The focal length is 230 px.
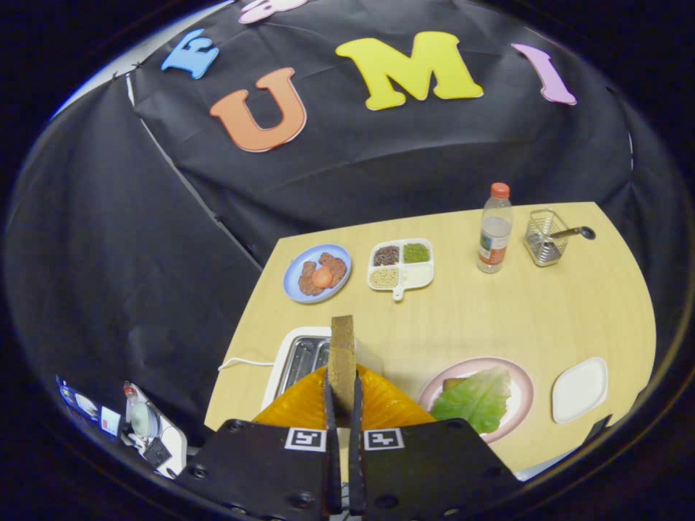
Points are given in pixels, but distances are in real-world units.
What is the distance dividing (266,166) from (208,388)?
42.22 inches

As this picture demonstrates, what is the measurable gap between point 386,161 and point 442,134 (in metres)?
0.209

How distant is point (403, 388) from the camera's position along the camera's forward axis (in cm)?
36.1

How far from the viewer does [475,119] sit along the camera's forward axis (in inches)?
19.00

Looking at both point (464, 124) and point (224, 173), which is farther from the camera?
point (224, 173)

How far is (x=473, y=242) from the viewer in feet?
1.764

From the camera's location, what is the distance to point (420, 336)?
42.8cm

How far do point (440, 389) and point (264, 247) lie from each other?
0.913m

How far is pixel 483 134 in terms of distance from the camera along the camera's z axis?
0.517 meters

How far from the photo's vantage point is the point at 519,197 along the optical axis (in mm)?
652

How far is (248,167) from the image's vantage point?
69.8 centimetres

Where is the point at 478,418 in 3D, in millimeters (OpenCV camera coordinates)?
(206, 286, 235)

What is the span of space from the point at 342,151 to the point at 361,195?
7.39 inches

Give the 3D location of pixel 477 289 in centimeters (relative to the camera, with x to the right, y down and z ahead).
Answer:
(28.2, 7.2, 44.8)

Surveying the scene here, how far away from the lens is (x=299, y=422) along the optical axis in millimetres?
70

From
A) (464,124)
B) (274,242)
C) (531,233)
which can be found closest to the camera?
(531,233)

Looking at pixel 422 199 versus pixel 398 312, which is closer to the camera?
pixel 398 312

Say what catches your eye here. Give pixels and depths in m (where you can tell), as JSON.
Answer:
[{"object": "divided dish", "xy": [420, 273], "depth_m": 0.518}, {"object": "bottle", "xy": [494, 231], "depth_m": 0.376}, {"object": "lettuce leaf", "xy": [476, 398], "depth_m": 0.269}, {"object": "wire basket", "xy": [544, 237]}, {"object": "pink plate", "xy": [522, 394], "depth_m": 0.243}, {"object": "toaster", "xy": [305, 359], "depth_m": 0.320}]
